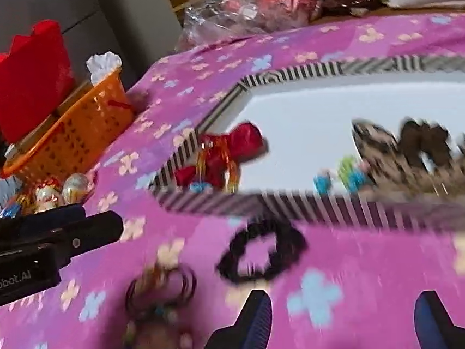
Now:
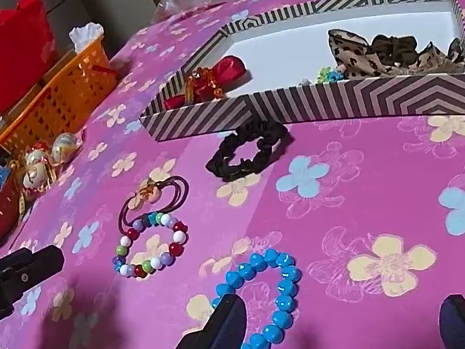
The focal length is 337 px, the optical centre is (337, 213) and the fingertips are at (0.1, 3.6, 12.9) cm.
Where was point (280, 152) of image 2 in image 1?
[293, 260]
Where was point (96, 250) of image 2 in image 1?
[103, 327]
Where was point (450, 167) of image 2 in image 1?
out of view
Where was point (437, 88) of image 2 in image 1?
out of view
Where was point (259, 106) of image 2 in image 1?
[273, 205]
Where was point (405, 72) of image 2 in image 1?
[434, 184]
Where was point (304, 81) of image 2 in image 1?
[324, 171]
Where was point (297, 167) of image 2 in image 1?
[310, 285]
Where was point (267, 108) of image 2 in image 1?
[282, 208]
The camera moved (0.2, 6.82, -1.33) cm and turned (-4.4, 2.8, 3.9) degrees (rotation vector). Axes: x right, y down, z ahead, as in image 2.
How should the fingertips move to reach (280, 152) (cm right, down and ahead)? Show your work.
Same point in image 1: (293, 260)
Lens distortion: small
Corrected for the turn = (293, 260) rotated by (4.4, -2.8, -3.9) degrees = (279, 238)
Parallax in y = 238 - 152 = 86 px
Pixels from centre = 238 - 213 = 25 px
Depth = (focal length × move down - pixels from centre × move ahead) / parallax = (337 × 6.82 - 25 × (-1.33)) / 86 = (2298.34 - (-33.25)) / 86 = 2331.59 / 86 = 27.1 cm
Right of the camera ≈ -4.7 cm
Down from the camera ≈ -5.1 cm
Offset = (right, down, depth) - fingertips = (-4.7, -5.1, 27.1) - (0.1, 3.6, 12.9) = (-4.8, -8.7, 14.2) cm
Between the fingers? no
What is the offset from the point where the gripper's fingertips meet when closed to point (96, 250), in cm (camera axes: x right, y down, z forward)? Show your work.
Same point in image 1: (103, 327)
Lens distortion: too large to triangulate
Estimated depth ≈ 25.7 cm
Right of the camera ≈ -22.7 cm
Down from the camera ≈ 3.4 cm
Offset = (right, down, depth) - fingertips = (-22.7, 3.4, 25.7) - (0.1, 3.6, 12.9) = (-22.8, -0.2, 12.8) cm
Between the fingers? no
